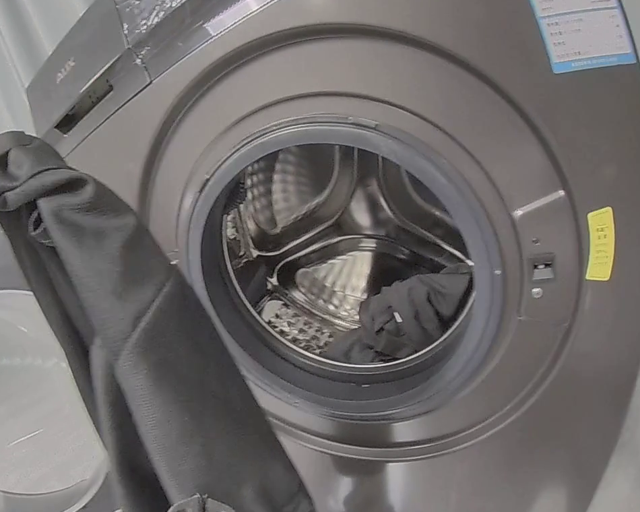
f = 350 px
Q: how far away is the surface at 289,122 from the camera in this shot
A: Roughly 30.0 cm from the viewpoint.
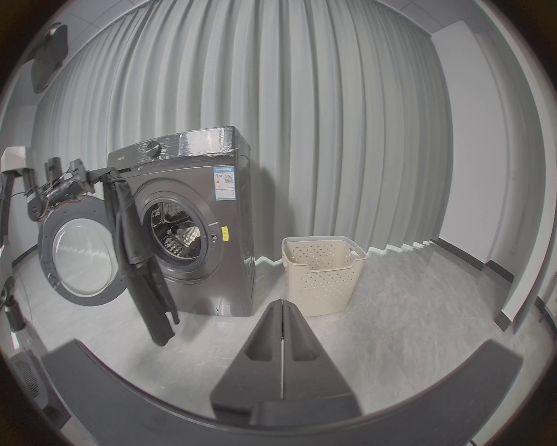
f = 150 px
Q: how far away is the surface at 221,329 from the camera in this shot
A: Roughly 62.5 cm from the viewpoint.
